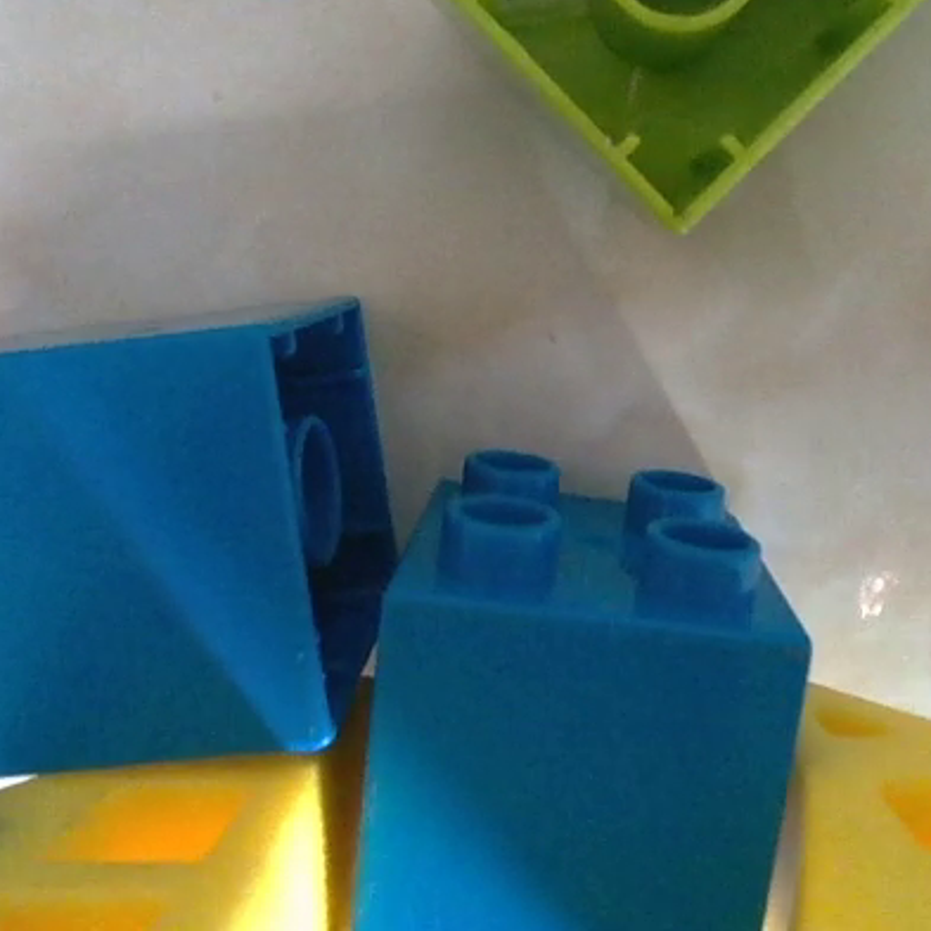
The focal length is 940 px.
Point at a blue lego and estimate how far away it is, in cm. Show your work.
Position in the image: (88, 553)
Edge pixels: (73, 341), (110, 766)
Apparent size = √((110 − 73)² + (766 − 341)²) = 427 px
Physical size ≈ 3.2 cm
Distance from the camera = focal length × physical size ÷ apparent size = 940 × 3.2 ÷ 427 = 7.0 cm
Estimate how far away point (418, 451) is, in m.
0.097
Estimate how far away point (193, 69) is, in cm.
9.2
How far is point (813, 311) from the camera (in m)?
0.095
